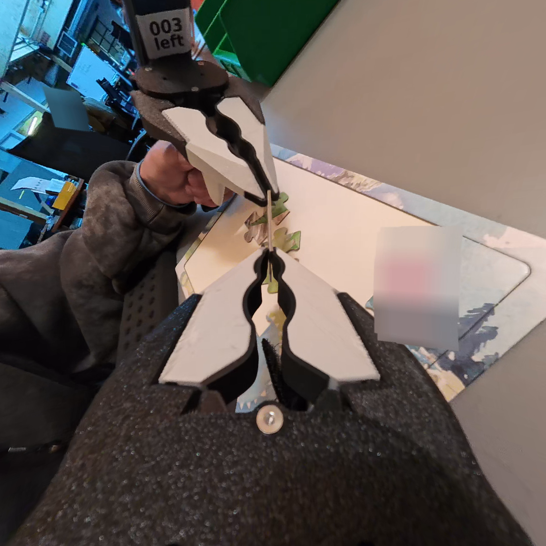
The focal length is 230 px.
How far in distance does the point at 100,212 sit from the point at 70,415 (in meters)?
0.264

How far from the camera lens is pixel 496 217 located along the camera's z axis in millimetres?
120

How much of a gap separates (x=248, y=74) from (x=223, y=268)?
27.9 centimetres

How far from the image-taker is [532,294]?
102 mm

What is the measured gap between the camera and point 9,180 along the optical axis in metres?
4.446

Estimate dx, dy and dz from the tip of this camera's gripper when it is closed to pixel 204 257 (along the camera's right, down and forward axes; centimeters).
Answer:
(-8.8, -0.5, 14.4)

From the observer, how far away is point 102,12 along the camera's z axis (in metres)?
4.394

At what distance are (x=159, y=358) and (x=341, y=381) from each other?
5.4 cm

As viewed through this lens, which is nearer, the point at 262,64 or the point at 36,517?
the point at 36,517

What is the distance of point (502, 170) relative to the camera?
126 millimetres

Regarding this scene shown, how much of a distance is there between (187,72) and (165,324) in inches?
8.25

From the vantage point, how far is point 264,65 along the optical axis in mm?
321

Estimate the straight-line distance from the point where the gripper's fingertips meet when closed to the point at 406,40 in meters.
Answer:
0.234

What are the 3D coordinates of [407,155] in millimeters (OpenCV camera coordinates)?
(97, -84, 165)

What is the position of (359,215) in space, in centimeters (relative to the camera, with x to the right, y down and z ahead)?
(6.5, -4.3, 17.3)

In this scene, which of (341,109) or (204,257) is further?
(204,257)

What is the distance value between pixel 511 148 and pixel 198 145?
0.184m

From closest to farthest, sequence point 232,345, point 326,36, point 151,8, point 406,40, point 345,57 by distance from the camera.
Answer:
point 232,345 → point 151,8 → point 406,40 → point 345,57 → point 326,36

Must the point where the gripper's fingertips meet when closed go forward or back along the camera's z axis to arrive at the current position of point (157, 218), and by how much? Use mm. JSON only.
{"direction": "forward", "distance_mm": 150}

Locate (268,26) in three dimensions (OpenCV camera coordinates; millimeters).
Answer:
(-6, -316, 294)

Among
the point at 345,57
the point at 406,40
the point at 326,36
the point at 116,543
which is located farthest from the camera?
the point at 326,36

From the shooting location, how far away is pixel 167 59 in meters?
0.189

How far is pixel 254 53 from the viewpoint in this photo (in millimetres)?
306

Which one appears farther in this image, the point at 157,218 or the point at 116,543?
the point at 157,218

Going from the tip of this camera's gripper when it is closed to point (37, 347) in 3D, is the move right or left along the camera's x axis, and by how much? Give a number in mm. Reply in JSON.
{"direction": "left", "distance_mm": 327}

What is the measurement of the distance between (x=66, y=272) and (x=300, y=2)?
474 millimetres

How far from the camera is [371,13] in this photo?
9.91 inches
